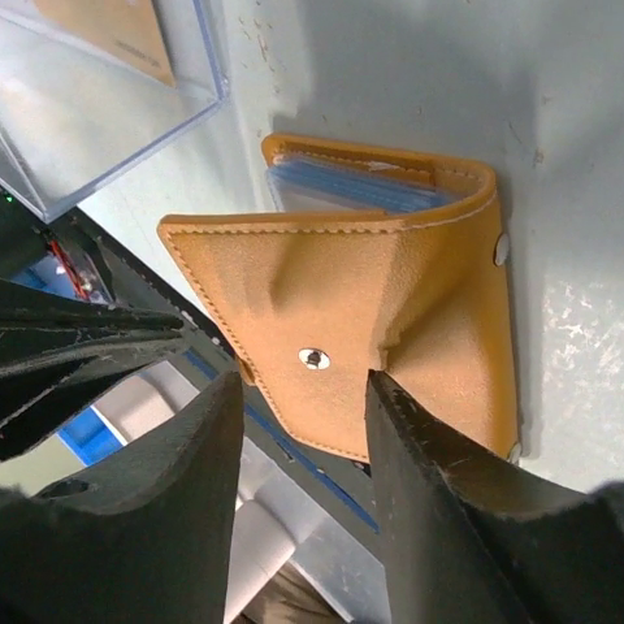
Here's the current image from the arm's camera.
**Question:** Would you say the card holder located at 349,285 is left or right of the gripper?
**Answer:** For the card holder located at 349,285, it's right.

